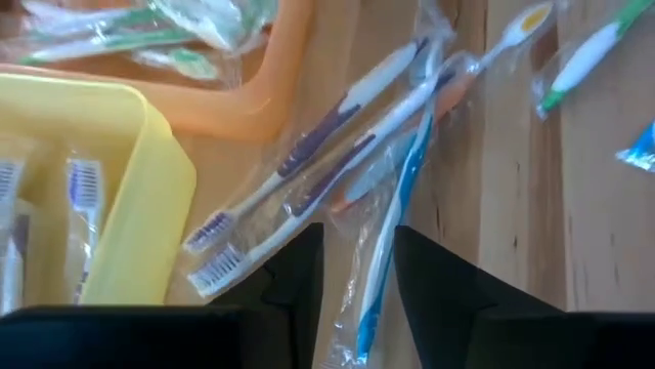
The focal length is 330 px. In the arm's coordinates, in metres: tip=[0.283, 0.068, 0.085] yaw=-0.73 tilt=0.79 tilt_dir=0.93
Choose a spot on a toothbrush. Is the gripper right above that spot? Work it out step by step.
Toothbrush: pixel (212, 232)
Going straight down, the gripper lands at: (362, 280)
Gap right in the picture ≈ -0.081 m
Gap up in the picture ≈ 0.026 m
Picture right, in the arm's axes = (cos(yaw), sin(yaw)) = (cos(-0.73), sin(-0.73)) = (0.745, -0.667)
Picture up, in the arm's axes = (-sin(yaw), cos(yaw)) = (0.667, 0.745)
Move = gap right × picture right + gap up × picture up = -0.081 × (0.745, -0.667) + 0.026 × (0.667, 0.745) = (-0.043, 0.073) m
Target = tip + move = (0.283, 0.068) + (-0.043, 0.073) = (0.240, 0.141) m
Length of the move = √((-0.043)² + 0.073²) = 0.085 m
Lined up (within 0.02 m)? 0.085 ≥ 0.02, so no
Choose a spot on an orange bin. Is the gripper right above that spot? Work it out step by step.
Orange bin: pixel (242, 113)
Going straight down, the gripper lands at: (362, 280)
Gap right in the picture ≈ -0.055 m
Gap up in the picture ≈ 0.072 m
Picture right, in the arm's axes = (cos(yaw), sin(yaw)) = (cos(-0.73), sin(-0.73)) = (0.745, -0.667)
Picture up, in the arm's axes = (-sin(yaw), cos(yaw)) = (0.667, 0.745)
Move = gap right × picture right + gap up × picture up = -0.055 × (0.745, -0.667) + 0.072 × (0.667, 0.745) = (0.007, 0.090) m
Target = tip + move = (0.283, 0.068) + (0.007, 0.090) = (0.290, 0.158) m
Length of the move = √(0.007² + 0.090²) = 0.090 m
Lined up (within 0.02 m)? 0.090 ≥ 0.02, so no
